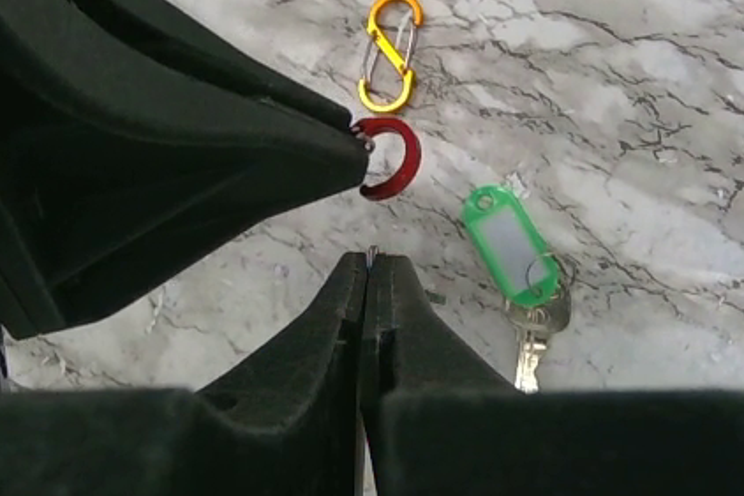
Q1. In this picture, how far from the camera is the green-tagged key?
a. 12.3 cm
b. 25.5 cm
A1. b

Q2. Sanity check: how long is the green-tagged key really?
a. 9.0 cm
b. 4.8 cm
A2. b

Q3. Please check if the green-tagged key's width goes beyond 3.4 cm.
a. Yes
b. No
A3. b

